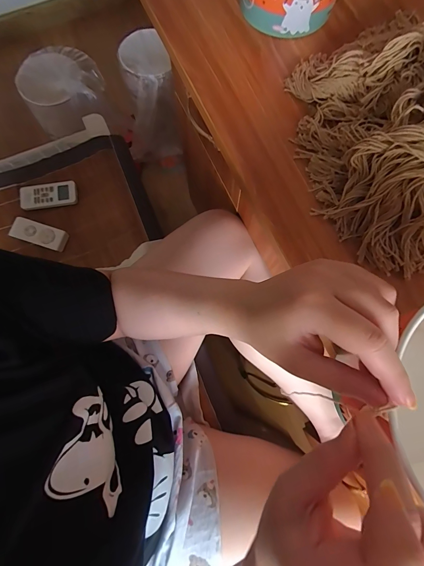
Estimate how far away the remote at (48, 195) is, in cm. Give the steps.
Edge pixels: (19, 199), (77, 192)
Physical size across the view ≈ 13.7 cm
Size in pixels = √((77 − 19)² + (199 − 192)²) = 58 px
Focal length ≈ 300 px
Distance from the camera = focal length × physical size / size in pixels = 300 × 13.7 / 58 = 70.9 cm
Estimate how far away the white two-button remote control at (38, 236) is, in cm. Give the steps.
Edge pixels: (11, 225), (66, 243)
Physical size across the view ≈ 13.2 cm
Size in pixels = √((66 − 11)² + (243 − 225)²) = 58 px
Distance from the camera = focal length × physical size / size in pixels = 300 × 13.2 / 58 = 68.3 cm
